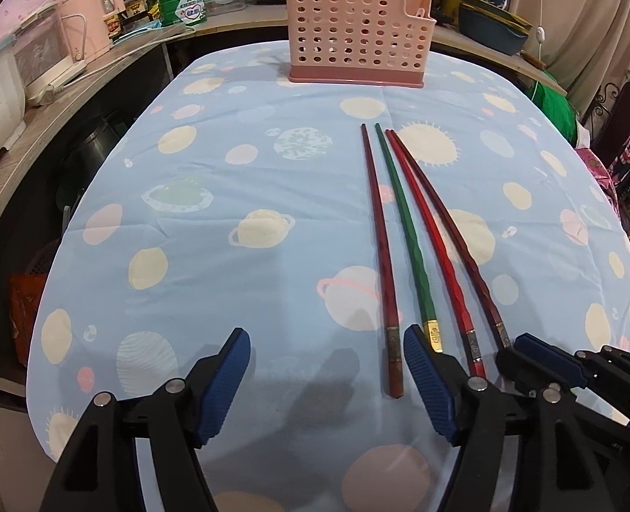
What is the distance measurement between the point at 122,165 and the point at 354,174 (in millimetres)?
245

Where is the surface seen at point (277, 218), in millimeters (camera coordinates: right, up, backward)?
(-26, 26, -192)

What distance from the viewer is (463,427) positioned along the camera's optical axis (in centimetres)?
5.9

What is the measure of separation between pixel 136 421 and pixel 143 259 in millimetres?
142

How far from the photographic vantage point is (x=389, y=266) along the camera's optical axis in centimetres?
17.0

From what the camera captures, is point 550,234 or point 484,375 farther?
point 550,234

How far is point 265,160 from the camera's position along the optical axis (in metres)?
0.225

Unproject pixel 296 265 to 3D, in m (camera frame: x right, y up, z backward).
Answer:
(-0.012, -0.006, -0.173)

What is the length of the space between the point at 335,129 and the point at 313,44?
141 mm

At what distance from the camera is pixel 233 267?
173 millimetres

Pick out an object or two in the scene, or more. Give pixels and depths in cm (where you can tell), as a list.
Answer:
- dark tray (490, 27)
- blue planet-print tablecloth (217, 175): 21.7 cm
- pink perforated utensil holder (353, 37): 25.4 cm

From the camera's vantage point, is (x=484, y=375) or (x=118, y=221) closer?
(x=484, y=375)

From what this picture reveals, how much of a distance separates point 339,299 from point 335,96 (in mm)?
245

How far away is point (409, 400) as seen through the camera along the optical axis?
0.130m

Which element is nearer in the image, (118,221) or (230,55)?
(118,221)

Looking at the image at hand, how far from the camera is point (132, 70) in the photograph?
0.426 metres

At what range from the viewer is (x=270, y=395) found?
0.437 ft

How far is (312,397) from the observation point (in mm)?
133
